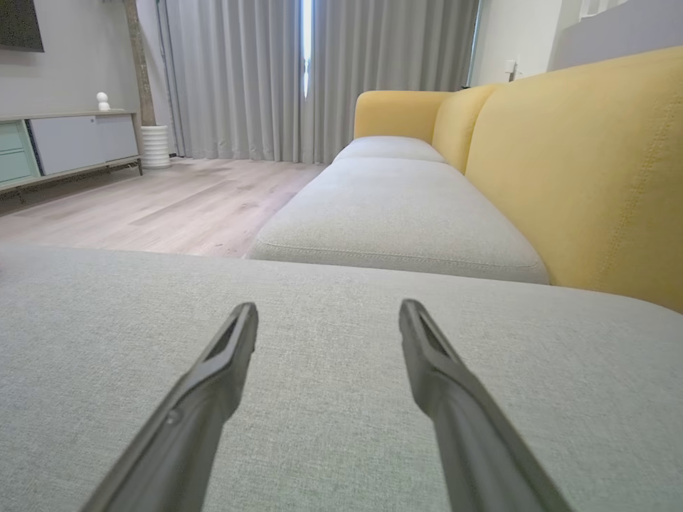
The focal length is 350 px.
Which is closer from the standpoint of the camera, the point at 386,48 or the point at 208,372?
the point at 208,372

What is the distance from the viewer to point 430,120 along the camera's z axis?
263.4 cm

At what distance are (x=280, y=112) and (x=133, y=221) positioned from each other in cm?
225.9

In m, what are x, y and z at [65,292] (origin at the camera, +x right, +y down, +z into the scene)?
(-0.295, 0.038, 0.353)

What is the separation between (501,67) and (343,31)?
1652 mm

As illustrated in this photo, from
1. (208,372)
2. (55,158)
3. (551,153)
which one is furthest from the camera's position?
(55,158)

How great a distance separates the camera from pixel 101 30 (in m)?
2.743

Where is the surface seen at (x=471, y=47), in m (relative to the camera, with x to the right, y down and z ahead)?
(1.136, -1.830, 3.249)

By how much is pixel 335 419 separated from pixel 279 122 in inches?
148.52

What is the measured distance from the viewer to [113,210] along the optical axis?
1967mm

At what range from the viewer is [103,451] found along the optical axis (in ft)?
0.626

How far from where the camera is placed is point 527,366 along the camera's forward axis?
283mm

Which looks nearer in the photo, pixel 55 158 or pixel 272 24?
pixel 55 158

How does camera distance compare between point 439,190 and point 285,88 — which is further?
point 285,88

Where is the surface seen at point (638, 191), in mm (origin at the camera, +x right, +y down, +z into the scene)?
(419, -91, 512)

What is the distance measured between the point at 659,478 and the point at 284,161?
3817mm

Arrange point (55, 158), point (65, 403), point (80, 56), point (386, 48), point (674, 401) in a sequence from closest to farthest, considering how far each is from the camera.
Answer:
point (65, 403) < point (674, 401) < point (55, 158) < point (80, 56) < point (386, 48)

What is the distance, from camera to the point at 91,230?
1.643m

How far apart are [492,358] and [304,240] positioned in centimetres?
43.0

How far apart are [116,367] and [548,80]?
3.535ft

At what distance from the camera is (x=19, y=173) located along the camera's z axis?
1.856 m

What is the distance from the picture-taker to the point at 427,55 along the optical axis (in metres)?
3.307

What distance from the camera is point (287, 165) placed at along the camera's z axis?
137.82 inches
